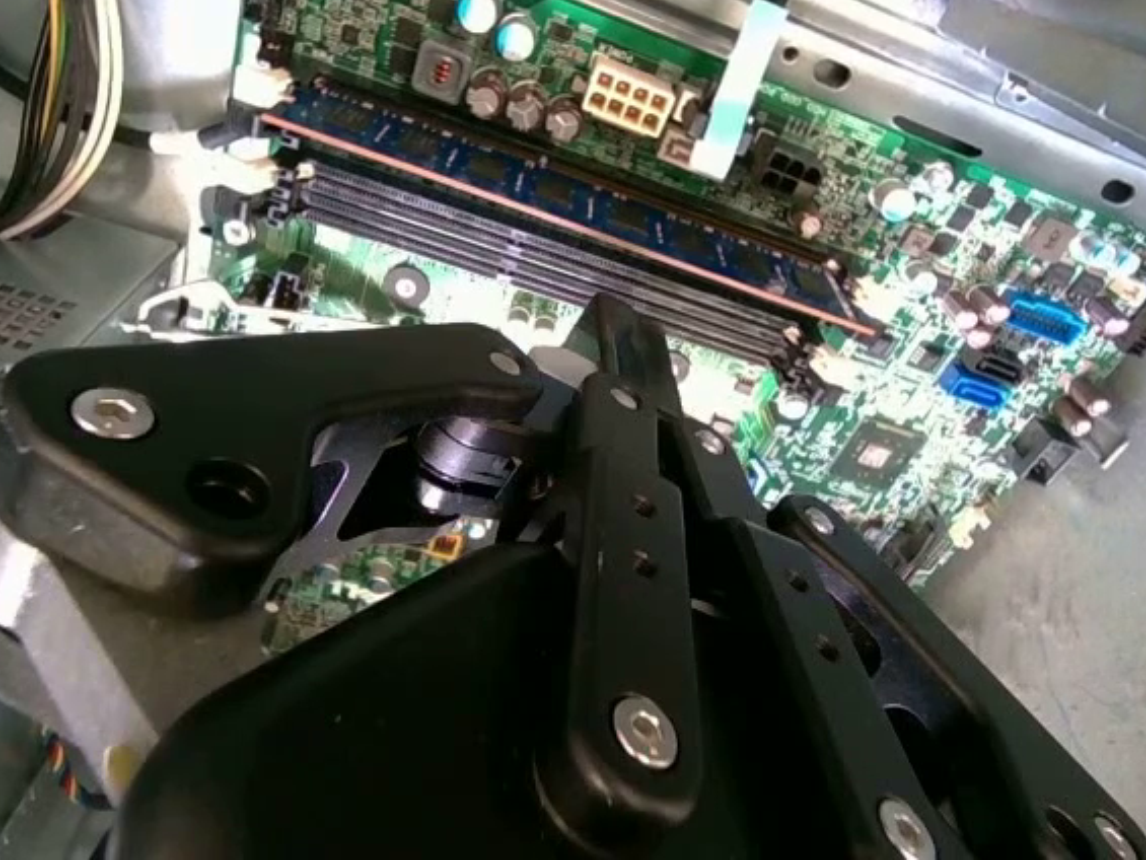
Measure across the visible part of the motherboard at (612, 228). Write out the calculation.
Real size ≈ 24.2 cm
Endpoints: (238, 72), (1125, 443)
Size in pixels = sqrt((1125 - 238)^2 + (443 - 72)^2) = 961 px
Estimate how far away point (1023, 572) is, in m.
0.242
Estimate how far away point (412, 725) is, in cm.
6.3
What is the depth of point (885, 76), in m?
0.192
